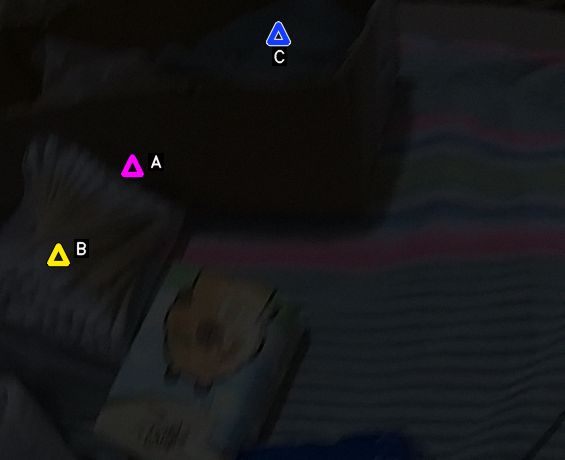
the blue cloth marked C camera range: 23.1 centimetres
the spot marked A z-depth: 20.3 centimetres
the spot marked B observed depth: 16.5 centimetres
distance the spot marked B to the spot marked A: 5.3 centimetres
